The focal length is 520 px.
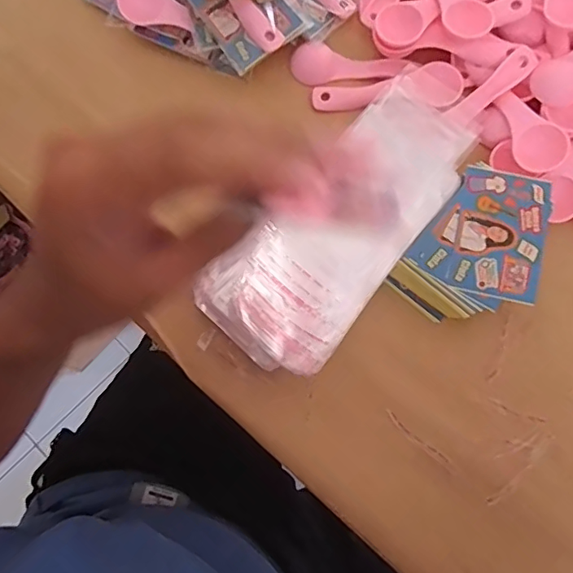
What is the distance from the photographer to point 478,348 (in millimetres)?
368

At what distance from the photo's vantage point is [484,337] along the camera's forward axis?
1.211 ft

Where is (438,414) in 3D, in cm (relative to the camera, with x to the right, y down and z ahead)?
(10.6, 9.0, 35.8)

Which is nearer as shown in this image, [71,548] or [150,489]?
[71,548]

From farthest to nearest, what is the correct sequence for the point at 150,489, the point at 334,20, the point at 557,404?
the point at 150,489 > the point at 334,20 > the point at 557,404

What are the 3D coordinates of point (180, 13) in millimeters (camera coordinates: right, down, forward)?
(-83, -212, 411)

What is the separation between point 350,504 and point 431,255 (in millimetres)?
180

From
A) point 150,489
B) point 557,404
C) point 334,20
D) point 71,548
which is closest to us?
point 71,548

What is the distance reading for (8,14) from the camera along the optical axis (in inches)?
16.57

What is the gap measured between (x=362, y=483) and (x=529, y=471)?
0.377 ft

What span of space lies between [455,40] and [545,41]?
0.239 feet

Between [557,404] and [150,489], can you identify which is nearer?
[557,404]

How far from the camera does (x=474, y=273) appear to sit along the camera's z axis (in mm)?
352

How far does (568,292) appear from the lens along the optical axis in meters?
0.384

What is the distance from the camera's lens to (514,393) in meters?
0.364

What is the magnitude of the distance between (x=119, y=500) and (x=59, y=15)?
415 mm

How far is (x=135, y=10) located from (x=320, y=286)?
26.3 centimetres

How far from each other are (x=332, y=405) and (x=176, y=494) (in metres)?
0.214

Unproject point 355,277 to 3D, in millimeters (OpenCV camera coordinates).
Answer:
(48, -6, 361)

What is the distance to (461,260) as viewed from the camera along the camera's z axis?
1.163 feet

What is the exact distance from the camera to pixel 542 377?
36.9 cm

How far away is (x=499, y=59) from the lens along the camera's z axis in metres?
0.397

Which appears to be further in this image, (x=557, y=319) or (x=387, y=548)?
(x=557, y=319)
